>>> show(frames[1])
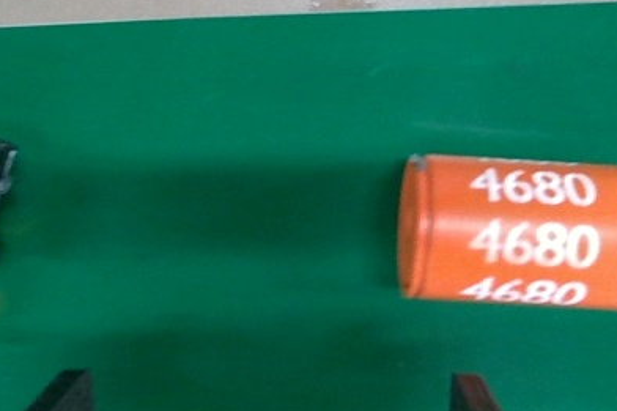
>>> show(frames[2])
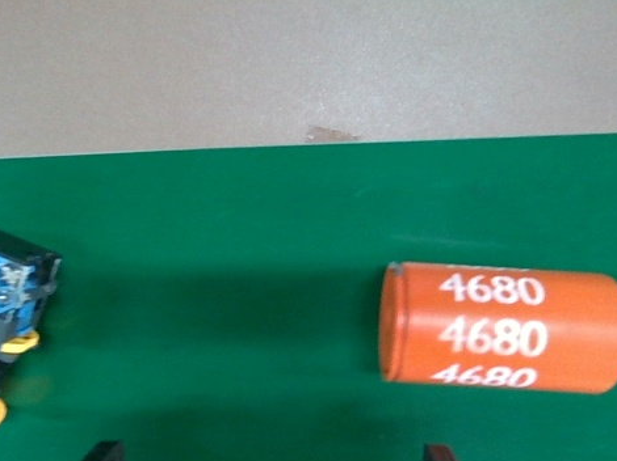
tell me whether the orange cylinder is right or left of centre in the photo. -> Right
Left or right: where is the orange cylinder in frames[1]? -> Right
